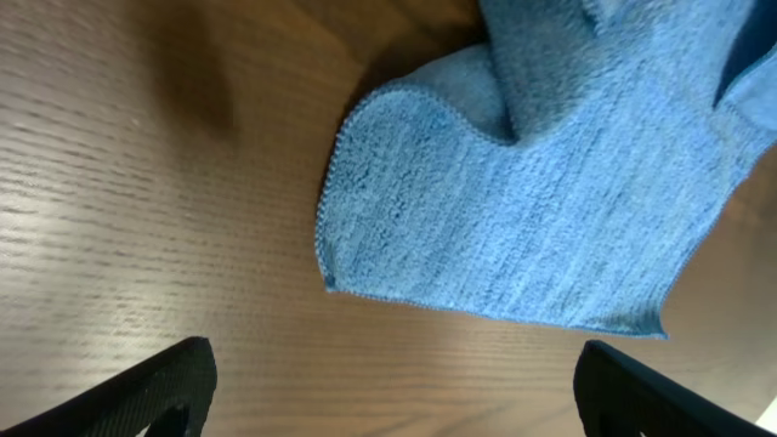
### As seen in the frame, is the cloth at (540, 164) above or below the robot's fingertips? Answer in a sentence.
In the frame, the cloth at (540, 164) is above the robot's fingertips.

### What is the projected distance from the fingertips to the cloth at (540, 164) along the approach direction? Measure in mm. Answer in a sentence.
The cloth lies ahead of the gripper tips, along the gripper axis, by 121mm.

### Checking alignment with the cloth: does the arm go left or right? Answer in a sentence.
In this image, the cloth sits on the gripper's right.

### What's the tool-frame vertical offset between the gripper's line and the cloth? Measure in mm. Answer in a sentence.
In the eye-in-hand camera, the up/down gap between the gripper's aim and the cloth is 9mm up.

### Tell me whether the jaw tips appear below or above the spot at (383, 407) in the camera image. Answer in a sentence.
In the camera image, the jaw tips are above the spot at (383, 407).

